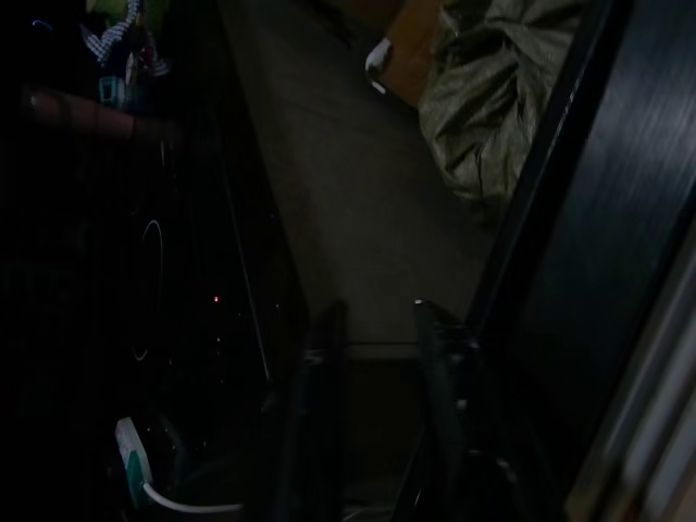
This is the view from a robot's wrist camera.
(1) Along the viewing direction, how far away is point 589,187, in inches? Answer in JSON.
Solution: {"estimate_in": 3.5}
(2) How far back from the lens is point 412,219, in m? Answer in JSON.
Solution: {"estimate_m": 0.609}
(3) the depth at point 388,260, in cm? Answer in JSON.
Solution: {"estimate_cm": 52.3}
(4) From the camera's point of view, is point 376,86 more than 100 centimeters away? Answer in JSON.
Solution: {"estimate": false}
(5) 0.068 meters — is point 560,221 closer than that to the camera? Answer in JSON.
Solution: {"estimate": false}
